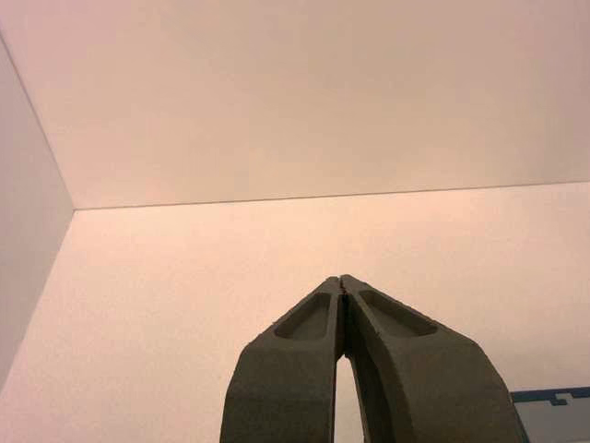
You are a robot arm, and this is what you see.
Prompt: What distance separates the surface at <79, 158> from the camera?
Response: around 0.599 m

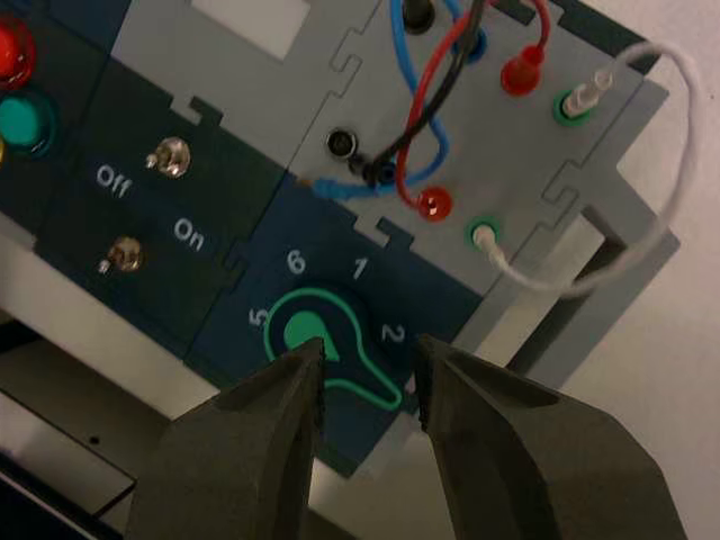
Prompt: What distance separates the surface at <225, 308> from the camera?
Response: around 0.222 m

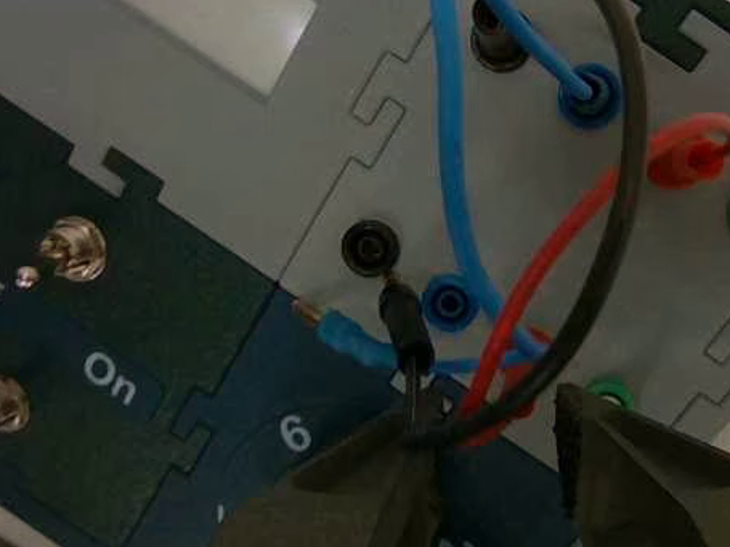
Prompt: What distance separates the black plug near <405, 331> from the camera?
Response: around 0.134 m

